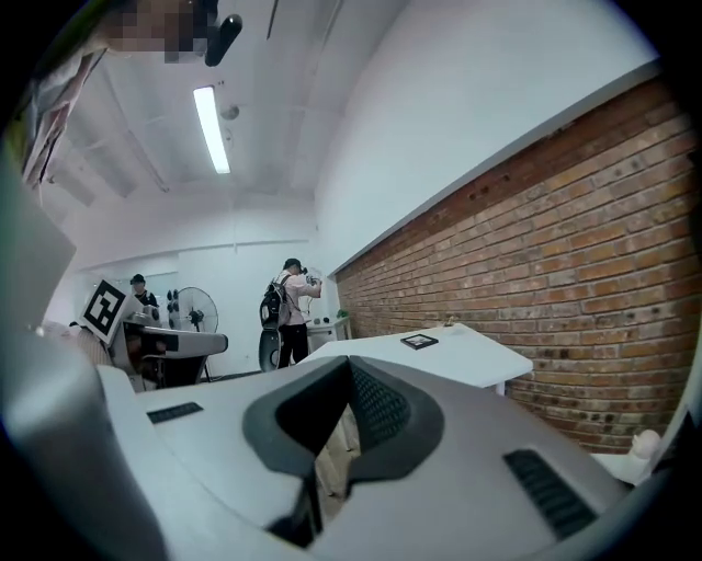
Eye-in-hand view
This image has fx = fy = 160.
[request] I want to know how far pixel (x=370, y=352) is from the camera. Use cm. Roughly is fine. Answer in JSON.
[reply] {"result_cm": 69}
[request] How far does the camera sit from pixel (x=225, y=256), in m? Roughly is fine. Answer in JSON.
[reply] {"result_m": 2.27}
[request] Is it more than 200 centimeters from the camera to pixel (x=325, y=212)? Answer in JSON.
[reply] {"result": true}
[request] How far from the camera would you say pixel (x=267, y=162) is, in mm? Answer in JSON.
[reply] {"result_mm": 2141}
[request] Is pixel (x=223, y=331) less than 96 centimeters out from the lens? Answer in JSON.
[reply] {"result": false}
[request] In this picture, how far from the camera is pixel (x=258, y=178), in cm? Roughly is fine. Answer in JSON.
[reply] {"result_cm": 240}
